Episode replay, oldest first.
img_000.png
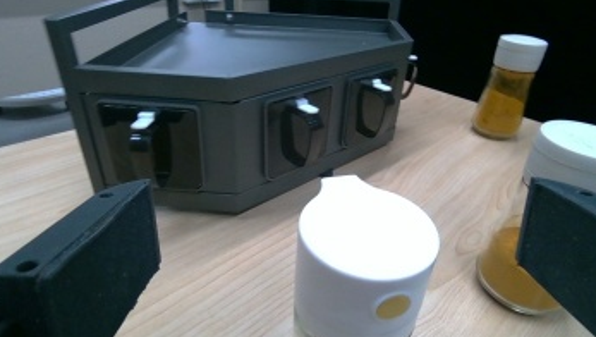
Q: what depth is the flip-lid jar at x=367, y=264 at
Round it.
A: 16 centimeters
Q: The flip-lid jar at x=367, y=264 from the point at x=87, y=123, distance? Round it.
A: 31 centimeters
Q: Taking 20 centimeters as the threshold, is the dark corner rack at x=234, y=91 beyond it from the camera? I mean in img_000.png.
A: yep
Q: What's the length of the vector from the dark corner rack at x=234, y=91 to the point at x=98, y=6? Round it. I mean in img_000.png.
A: 17 centimeters
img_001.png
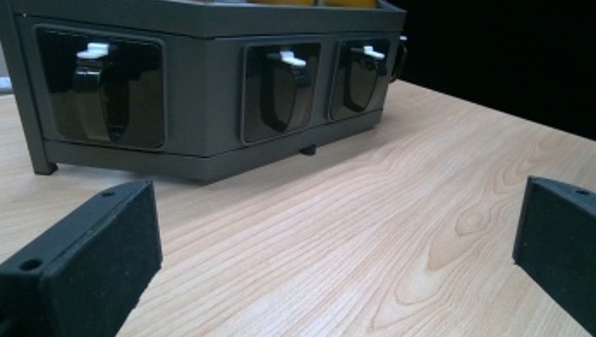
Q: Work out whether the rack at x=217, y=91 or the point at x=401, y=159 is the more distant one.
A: the point at x=401, y=159
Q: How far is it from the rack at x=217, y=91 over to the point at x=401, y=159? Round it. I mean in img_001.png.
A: 24 centimeters
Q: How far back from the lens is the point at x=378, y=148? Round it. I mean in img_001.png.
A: 46 centimeters
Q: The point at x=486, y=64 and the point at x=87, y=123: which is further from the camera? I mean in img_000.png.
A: the point at x=486, y=64
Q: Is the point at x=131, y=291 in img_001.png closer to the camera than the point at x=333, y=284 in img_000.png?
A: yep
